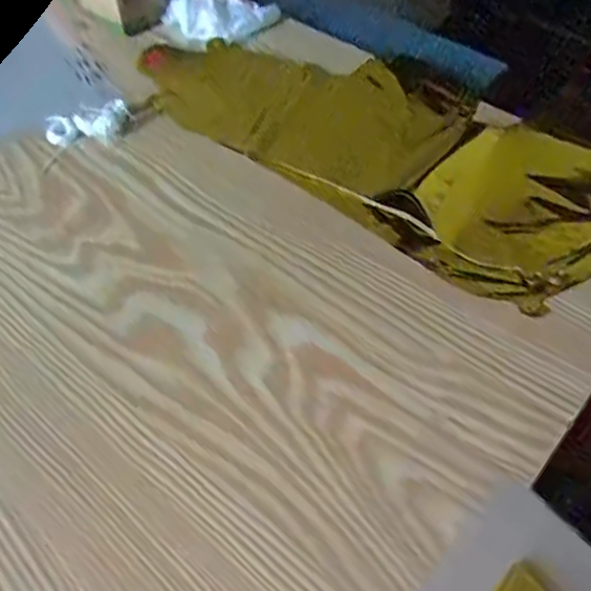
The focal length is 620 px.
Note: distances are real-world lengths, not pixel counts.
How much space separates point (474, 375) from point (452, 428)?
0.04m

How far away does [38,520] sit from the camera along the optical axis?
30.9cm

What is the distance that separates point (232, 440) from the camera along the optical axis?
333mm

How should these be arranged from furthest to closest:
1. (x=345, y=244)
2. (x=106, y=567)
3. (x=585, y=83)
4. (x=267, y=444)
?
1. (x=585, y=83)
2. (x=345, y=244)
3. (x=267, y=444)
4. (x=106, y=567)

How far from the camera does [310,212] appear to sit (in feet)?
1.45

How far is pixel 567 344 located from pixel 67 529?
0.965 ft

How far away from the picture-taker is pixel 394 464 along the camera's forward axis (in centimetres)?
32.2

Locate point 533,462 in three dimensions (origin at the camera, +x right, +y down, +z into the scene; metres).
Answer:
(0.124, 0.087, 0.323)

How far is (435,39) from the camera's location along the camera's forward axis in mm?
537

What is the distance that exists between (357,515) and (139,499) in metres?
0.11

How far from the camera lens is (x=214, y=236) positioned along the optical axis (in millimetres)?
428

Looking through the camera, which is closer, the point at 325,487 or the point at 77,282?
the point at 325,487

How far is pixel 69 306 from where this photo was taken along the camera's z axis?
0.39 meters

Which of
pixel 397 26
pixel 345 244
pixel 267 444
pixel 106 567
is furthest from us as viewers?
pixel 397 26

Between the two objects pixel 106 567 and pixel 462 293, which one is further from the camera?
pixel 462 293

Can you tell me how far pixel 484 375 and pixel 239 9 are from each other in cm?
42.9

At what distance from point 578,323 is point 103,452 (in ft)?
0.95

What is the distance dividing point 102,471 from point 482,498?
0.641 ft

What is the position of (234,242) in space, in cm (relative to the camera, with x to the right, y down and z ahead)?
(-4.2, -3.6, 42.4)

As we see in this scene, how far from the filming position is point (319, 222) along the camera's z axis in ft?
1.43

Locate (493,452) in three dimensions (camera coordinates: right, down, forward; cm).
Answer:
(10.5, 8.3, 32.8)

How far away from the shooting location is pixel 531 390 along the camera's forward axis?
35.1cm
